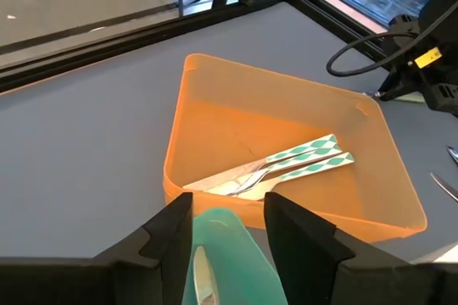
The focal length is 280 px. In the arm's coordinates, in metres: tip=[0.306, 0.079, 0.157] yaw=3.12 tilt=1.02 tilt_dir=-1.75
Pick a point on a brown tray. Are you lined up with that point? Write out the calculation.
Brown tray: pixel (302, 196)
Where the gripper would land if lowered straight down: (167, 289)
Error right in the picture ≈ 0.150 m
Error up in the picture ≈ 0.105 m
Picture right, in the arm's axes = (cos(yaw), sin(yaw)) = (cos(3.12), sin(3.12)) = (-1.000, 0.022)
Picture up, in the arm's axes = (-sin(yaw), cos(yaw)) = (-0.022, -1.000)
Move = error right * picture right + error up * picture up = 0.150 * (-1.000, 0.022) + 0.105 * (-0.022, -1.000) = (-0.152, -0.102) m
Target = tip + move = (0.306, 0.079) + (-0.152, -0.102) = (0.154, -0.023) m
Distance to move = sqrt((-0.152)^2 + (-0.102)^2) = 0.183 m
Lined up (within 0.02 m)? 0.183 >= 0.02, so no
